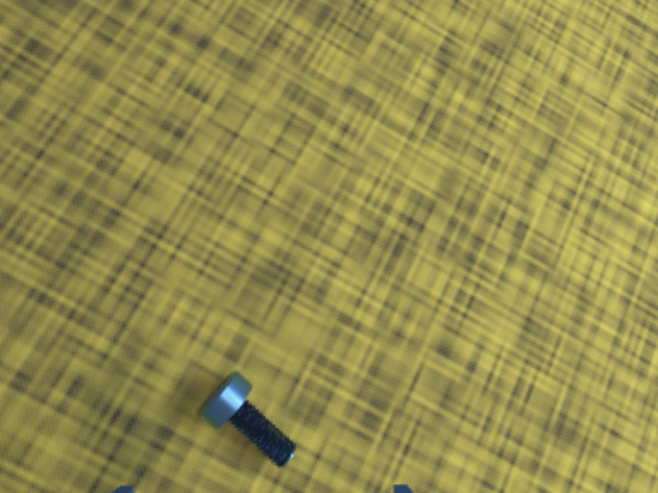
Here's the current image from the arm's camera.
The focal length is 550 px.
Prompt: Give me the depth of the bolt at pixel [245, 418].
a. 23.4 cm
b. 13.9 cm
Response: a

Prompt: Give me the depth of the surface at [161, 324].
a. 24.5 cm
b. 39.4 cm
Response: a

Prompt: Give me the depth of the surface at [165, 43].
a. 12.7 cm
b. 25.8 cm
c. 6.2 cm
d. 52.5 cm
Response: b

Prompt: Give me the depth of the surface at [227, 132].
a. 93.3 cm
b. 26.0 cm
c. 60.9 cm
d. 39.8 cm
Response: b

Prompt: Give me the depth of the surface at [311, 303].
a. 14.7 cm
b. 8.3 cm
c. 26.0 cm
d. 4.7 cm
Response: c

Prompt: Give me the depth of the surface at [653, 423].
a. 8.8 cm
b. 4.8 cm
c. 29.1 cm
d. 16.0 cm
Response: c

